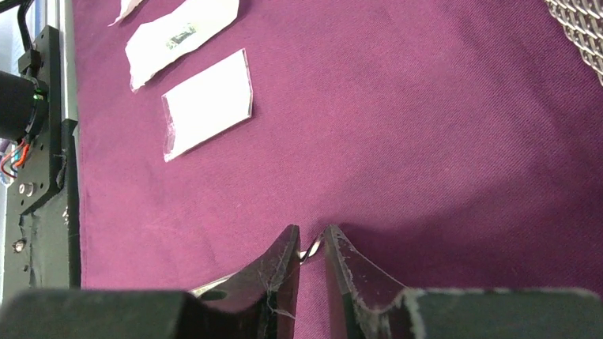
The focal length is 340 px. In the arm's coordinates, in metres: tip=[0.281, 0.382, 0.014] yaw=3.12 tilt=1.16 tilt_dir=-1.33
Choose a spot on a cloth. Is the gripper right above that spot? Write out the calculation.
Cloth: at (439, 135)
Spot straight below the gripper: (319, 233)
Error right in the image ≈ 0.055 m
Error up in the image ≈ 0.035 m
Image right, in the arm's axes = (cos(yaw), sin(yaw)) = (cos(3.12), sin(3.12)) = (-1.000, 0.022)
Image up, in the arm's axes = (-sin(yaw), cos(yaw)) = (-0.022, -1.000)
Move = error right · image right + error up · image up = 0.055 · (-1.000, 0.022) + 0.035 · (-0.022, -1.000) = (-0.056, -0.034) m
Goal = tip + move = (0.281, 0.382) + (-0.056, -0.034) = (0.225, 0.348) m
Length of the move = √((-0.056)² + (-0.034)²) = 0.066 m
Lined up (within 0.02 m)? 0.066 ≥ 0.02, so no
